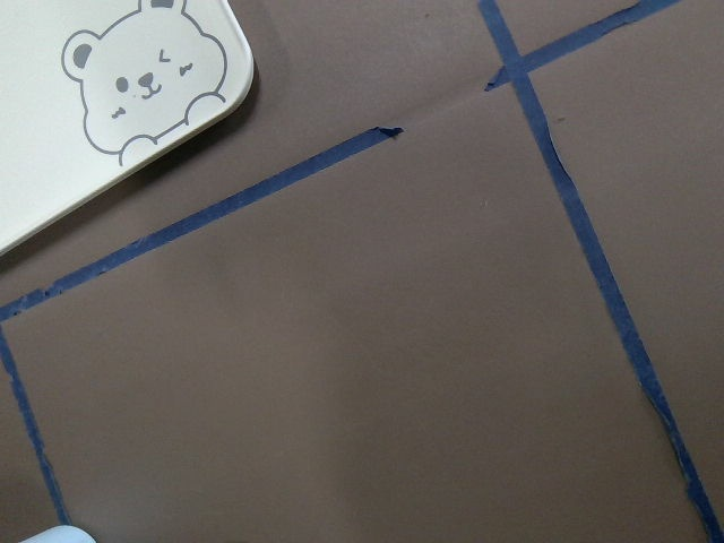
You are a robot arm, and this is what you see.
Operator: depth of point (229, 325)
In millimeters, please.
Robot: Approximately 341mm.
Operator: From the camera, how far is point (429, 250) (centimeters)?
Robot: Point (429, 250) sits about 31.5cm away.
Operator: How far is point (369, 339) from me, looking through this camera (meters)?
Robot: Around 0.323m.
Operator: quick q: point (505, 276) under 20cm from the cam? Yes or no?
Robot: No.
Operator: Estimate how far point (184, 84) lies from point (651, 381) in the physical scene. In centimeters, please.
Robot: Best guess: 33.6cm.
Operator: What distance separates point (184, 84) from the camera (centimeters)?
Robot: Estimated at 34.0cm.
